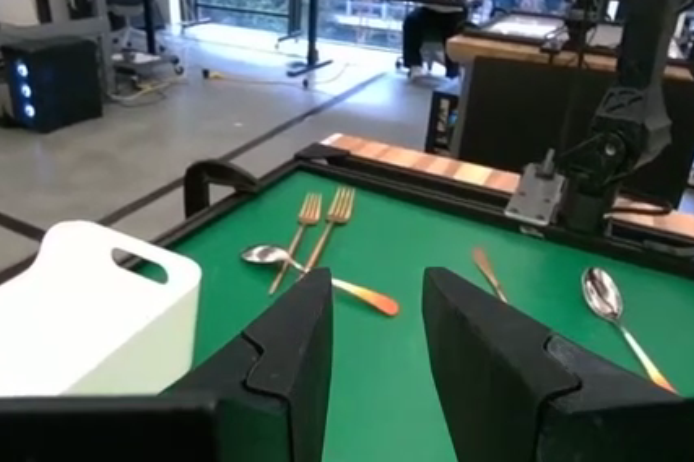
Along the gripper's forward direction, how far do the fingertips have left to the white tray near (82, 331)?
It's 10.0in.
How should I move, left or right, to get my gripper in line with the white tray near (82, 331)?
Easy: left.
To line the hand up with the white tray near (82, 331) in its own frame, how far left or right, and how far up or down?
Shift 8.1in left and 7.1in down.
